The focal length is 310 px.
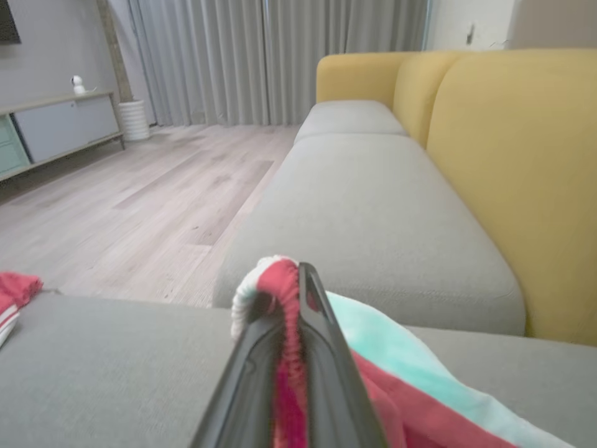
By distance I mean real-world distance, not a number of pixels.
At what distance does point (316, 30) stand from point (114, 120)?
2.10 metres

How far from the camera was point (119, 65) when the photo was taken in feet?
9.63

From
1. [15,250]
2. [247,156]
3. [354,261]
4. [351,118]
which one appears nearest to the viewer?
[354,261]

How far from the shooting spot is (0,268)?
3.841 feet

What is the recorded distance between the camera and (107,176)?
216.8 centimetres

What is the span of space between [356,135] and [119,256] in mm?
1123

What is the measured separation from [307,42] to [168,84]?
1.64m

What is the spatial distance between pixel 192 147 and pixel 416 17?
95.21 inches

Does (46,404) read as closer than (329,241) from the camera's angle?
Yes

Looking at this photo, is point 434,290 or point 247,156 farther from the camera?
point 247,156

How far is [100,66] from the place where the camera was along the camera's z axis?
285.5 centimetres

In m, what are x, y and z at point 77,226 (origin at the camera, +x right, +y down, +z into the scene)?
(-1.104, 0.012, 1.482)

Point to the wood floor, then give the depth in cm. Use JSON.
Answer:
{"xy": [138, 199], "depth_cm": 176.6}

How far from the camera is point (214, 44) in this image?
10.967 ft

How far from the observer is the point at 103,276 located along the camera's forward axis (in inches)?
43.69

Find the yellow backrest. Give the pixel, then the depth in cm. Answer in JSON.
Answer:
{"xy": [562, 175], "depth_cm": 49.4}

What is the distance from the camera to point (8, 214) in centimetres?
164.2

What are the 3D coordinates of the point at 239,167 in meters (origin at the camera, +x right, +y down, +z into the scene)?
(-0.427, -0.401, 2.223)

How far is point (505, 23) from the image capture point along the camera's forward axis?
139.3cm
